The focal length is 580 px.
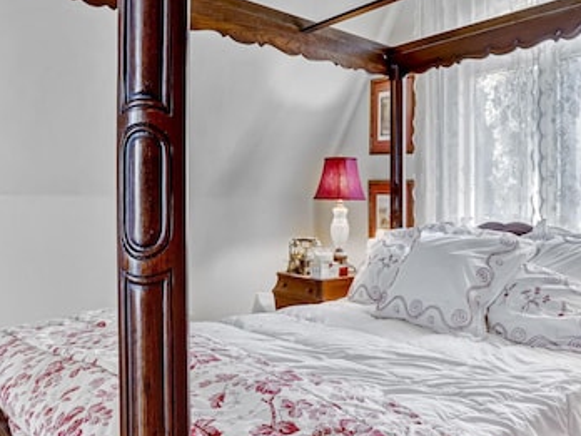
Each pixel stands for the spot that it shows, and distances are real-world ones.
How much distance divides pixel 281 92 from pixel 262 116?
0.20 meters

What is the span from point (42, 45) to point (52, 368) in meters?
1.94

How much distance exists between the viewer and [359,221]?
4.19 metres

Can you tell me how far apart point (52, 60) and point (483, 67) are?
7.61ft

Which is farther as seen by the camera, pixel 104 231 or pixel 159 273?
pixel 104 231

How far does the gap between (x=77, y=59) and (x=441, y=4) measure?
2099 mm

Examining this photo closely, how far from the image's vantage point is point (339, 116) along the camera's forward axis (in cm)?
419

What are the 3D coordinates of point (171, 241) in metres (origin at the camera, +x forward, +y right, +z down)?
(0.76, -0.15, 0.03)

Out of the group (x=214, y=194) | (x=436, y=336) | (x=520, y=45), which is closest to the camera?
(x=436, y=336)

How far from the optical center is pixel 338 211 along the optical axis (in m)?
3.91

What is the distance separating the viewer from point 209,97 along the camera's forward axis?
359 centimetres

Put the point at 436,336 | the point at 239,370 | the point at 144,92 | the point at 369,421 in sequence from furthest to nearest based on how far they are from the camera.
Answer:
the point at 436,336 > the point at 239,370 > the point at 369,421 > the point at 144,92

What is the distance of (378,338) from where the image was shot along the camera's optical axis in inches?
82.3

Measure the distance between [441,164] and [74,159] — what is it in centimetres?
213

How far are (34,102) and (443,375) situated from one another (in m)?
2.51

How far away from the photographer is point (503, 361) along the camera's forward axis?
5.80 feet

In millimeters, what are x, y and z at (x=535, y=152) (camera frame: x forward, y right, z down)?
(2981, 1340, -356)

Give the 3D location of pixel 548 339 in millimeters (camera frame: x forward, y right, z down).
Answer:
(1910, 899, 427)

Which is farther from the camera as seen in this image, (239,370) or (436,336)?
(436,336)

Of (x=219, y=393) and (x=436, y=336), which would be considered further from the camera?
(x=436, y=336)

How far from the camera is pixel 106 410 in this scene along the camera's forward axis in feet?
3.99

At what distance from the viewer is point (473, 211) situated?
3.34 m

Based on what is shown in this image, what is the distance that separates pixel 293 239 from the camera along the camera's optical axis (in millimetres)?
4239
